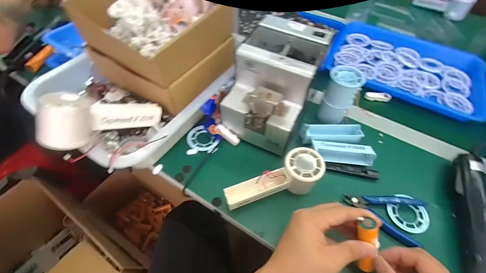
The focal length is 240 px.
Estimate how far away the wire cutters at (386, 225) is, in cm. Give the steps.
Opposite edges: (345, 194), (415, 246)
Actual size ≈ 13.3 cm
Size in pixels = √((415 − 345)² + (246 − 194)²) = 87 px
Depth = focal length × actual size ÷ size in pixels = 240 × 13.3 ÷ 87 = 36.7 cm
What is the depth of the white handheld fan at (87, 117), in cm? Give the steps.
Opposite edges: (37, 106), (160, 120)
Actual size ≈ 17.8 cm
Size in pixels = √((160 − 37)² + (120 − 106)²) = 124 px
Depth = focal length × actual size ÷ size in pixels = 240 × 17.8 ÷ 124 = 34.5 cm
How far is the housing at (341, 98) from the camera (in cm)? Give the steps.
Opposite edges: (350, 66), (333, 123)
Actual size ≈ 11.3 cm
Size in pixels = √((350 − 333)² + (123 − 66)²) = 59 px
Depth = focal length × actual size ÷ size in pixels = 240 × 11.3 ÷ 59 = 46.0 cm
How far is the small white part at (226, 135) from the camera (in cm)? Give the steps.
Opposite edges: (215, 125), (239, 144)
Actual size ≈ 5.4 cm
Size in pixels = √((239 − 215)² + (144 − 125)²) = 31 px
Depth = focal length × actual size ÷ size in pixels = 240 × 5.4 ÷ 31 = 41.8 cm
